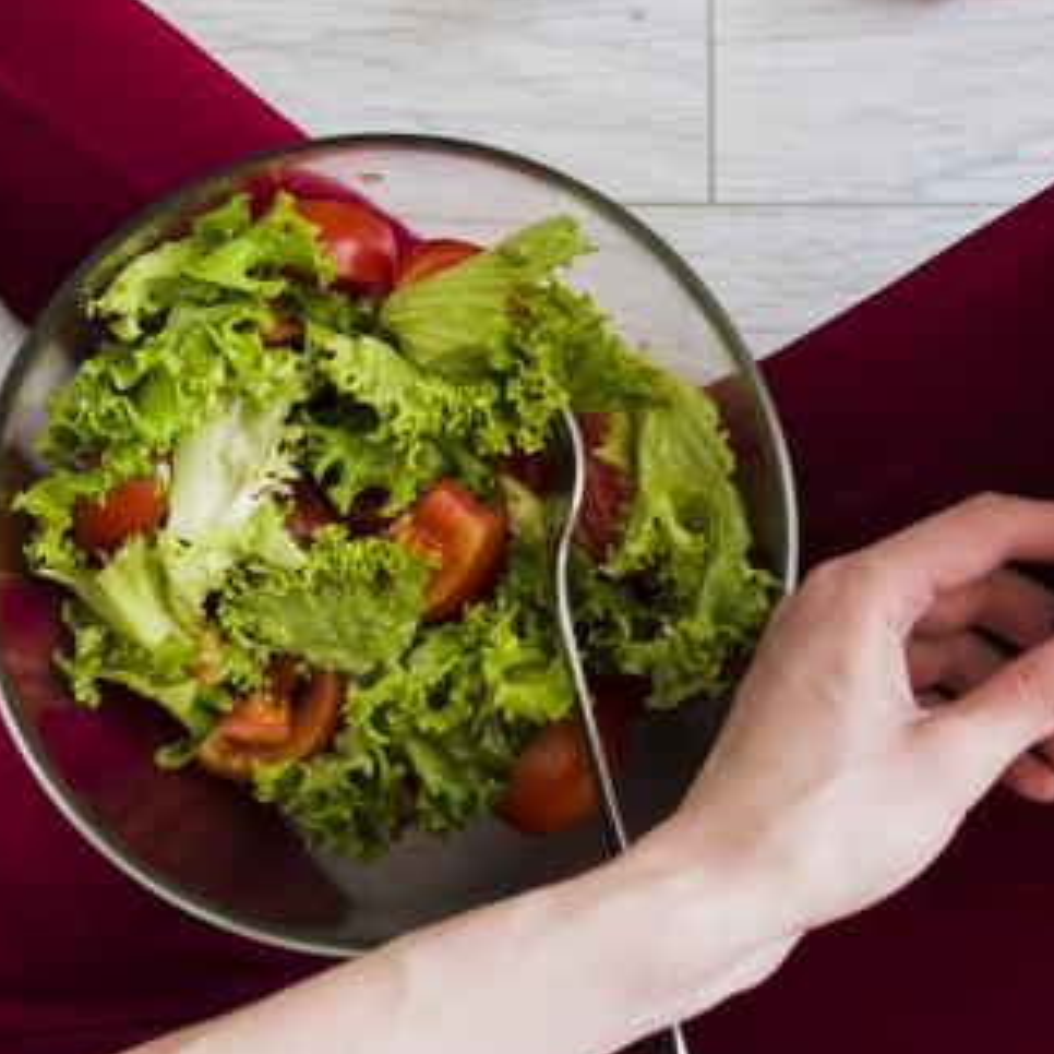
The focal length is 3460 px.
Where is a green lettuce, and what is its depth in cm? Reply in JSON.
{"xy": [378, 453], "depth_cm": 76.6}
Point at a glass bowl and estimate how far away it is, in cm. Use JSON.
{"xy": [227, 816], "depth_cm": 77.9}
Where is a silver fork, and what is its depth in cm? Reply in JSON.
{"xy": [607, 797], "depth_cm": 76.1}
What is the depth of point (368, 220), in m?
0.79
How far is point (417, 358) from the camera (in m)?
0.78
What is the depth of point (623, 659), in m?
0.77
